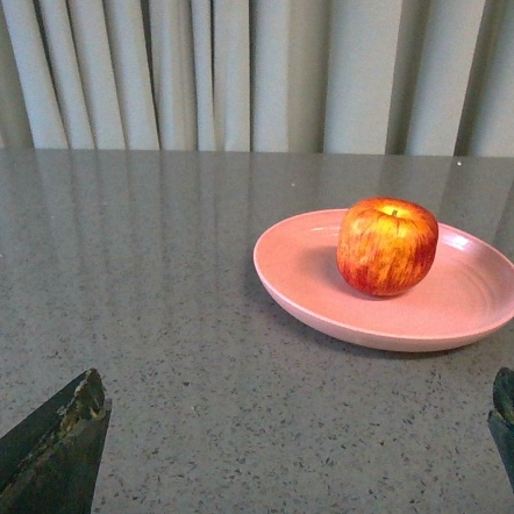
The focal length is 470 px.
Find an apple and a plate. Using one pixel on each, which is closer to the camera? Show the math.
Apple: pixel (386, 247), depth ≈ 30.8 cm
Plate: pixel (470, 294), depth ≈ 34.9 cm
Comparison: 30.8 < 34.9
Answer: apple
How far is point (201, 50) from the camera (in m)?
0.64
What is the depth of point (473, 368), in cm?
28.2
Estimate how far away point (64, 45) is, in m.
0.63
